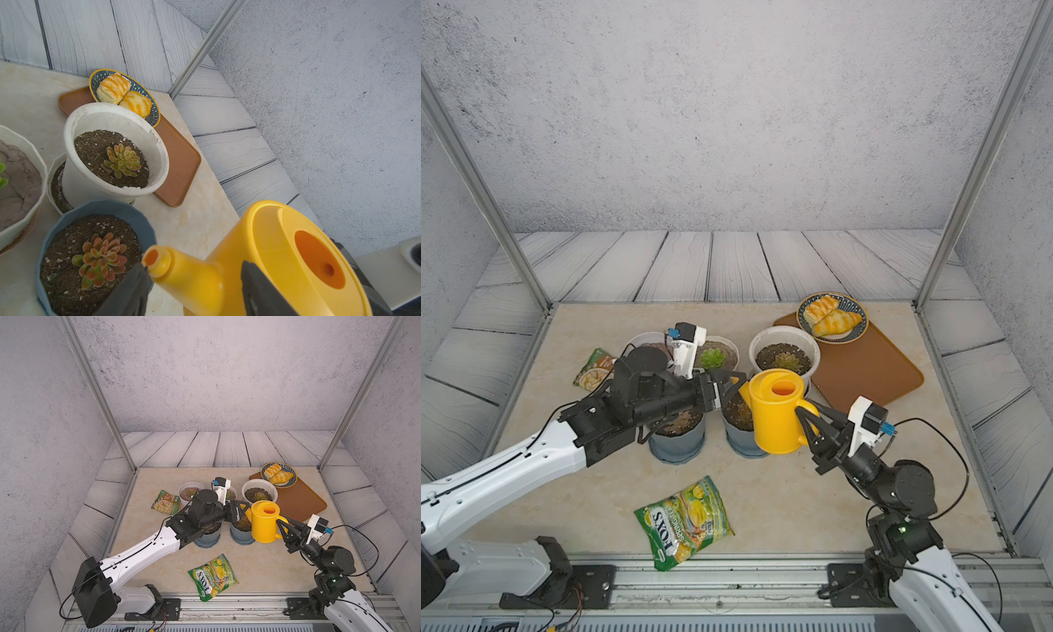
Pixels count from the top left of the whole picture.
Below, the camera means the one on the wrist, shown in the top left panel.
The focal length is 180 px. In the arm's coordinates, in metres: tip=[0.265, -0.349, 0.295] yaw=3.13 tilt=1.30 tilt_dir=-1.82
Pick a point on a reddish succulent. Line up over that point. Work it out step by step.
Reddish succulent: at (101, 260)
Spot straight below the gripper: (83, 307)
Offset right in the picture ≈ 0.000 m
Offset up in the picture ≈ 0.043 m
Picture right, in the arm's axes = (cos(yaw), sin(yaw)) = (cos(3.13), sin(3.13)) = (-1.000, 0.012)
Picture up, in the arm's axes = (-sin(yaw), cos(yaw)) = (-0.012, -1.000)
Move = offset right × picture right + offset up × picture up = 0.000 × (-1.000, 0.012) + 0.043 × (-0.012, -1.000) = (-0.001, -0.043) m
New position = tip + move = (0.265, -0.349) + (-0.001, -0.043) = (0.264, -0.392) m
Length of the move = √((-0.001)² + (-0.043)²) = 0.043 m
Lined up before moving (within 0.02 m)? 0.043 ≥ 0.02, so no
